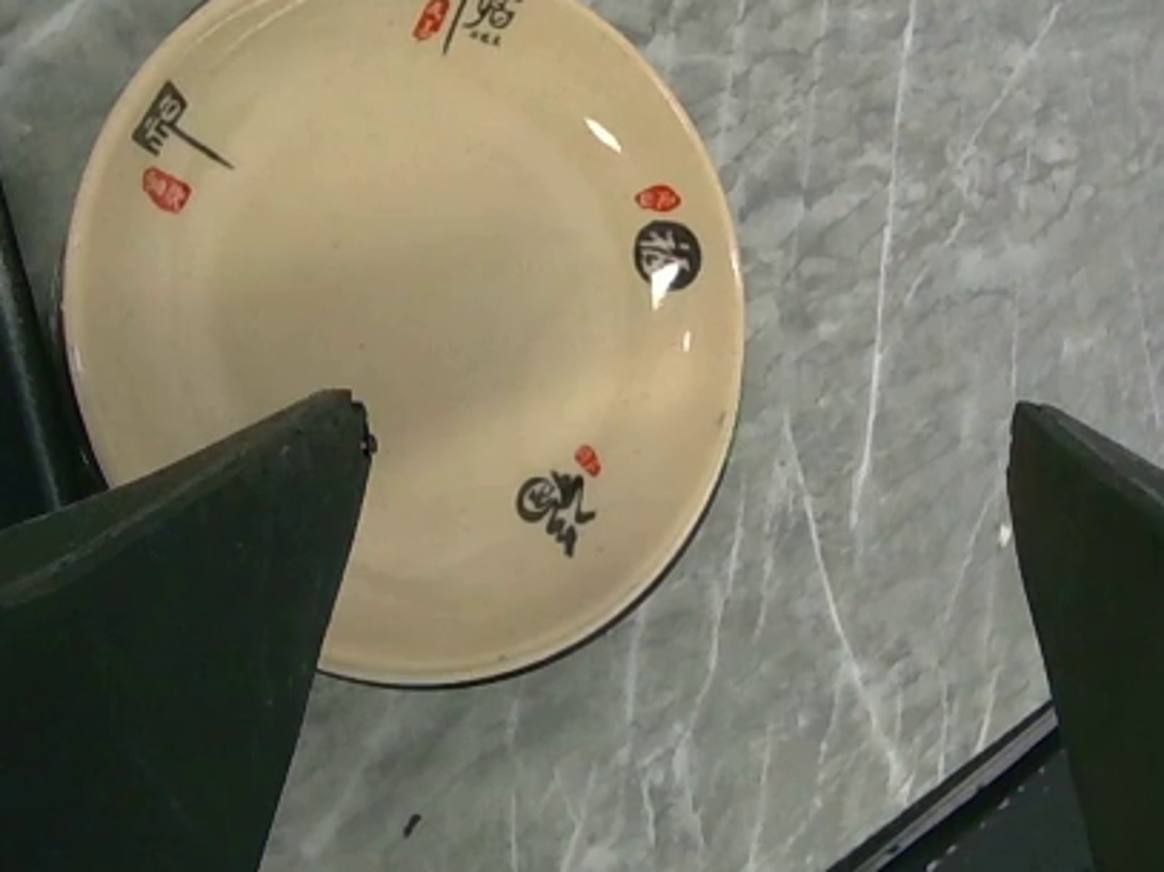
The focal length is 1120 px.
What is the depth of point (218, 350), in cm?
21.6
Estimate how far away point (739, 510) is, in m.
0.34
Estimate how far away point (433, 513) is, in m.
0.24
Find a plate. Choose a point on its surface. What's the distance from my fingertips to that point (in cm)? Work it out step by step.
Where the fingertips would meet: pixel (683, 423), depth ≈ 14.9 cm
Plate: pixel (404, 298), depth ≈ 24.6 cm
Ahead = object depth - fingertip depth = 24.6 - 14.9 = 9.7 cm
Right of the fingertips ≈ -6.5 cm
Down from the fingertips ≈ -1.6 cm
Distance = √(ahead² + right² + down²) = √(9.7² + (-6.5)² + (-1.6)²) = 11.8 cm
